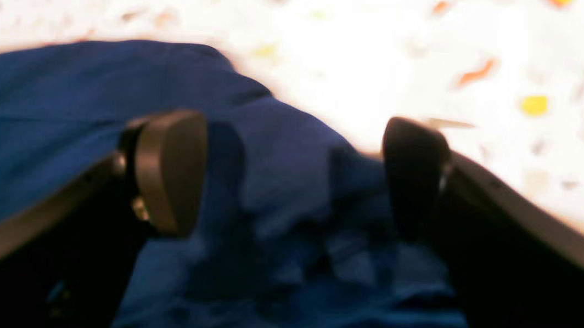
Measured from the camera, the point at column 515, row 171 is 0.136 m away.
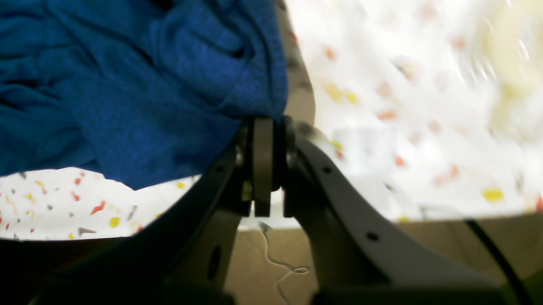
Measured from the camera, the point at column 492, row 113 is 0.145 m away.
